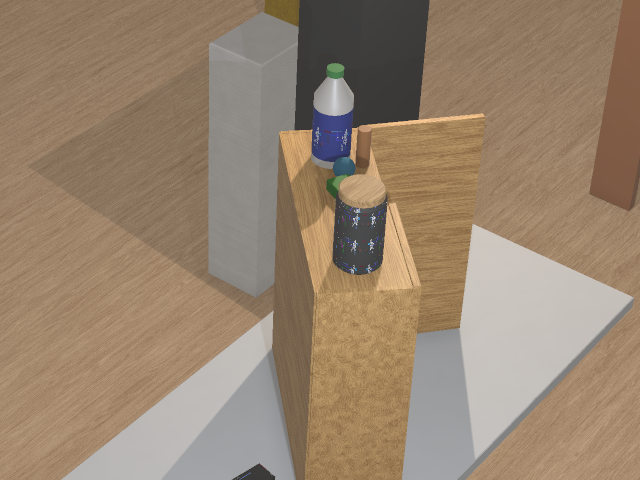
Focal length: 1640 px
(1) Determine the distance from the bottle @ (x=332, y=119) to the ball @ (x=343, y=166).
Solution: ~8 cm
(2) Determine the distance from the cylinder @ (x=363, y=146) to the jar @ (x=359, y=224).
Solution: ~31 cm
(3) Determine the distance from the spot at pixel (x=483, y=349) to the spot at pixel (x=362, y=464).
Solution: ~55 cm
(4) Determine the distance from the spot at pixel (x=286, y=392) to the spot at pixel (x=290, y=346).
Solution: ~14 cm
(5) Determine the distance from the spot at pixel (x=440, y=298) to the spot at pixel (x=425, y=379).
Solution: ~17 cm
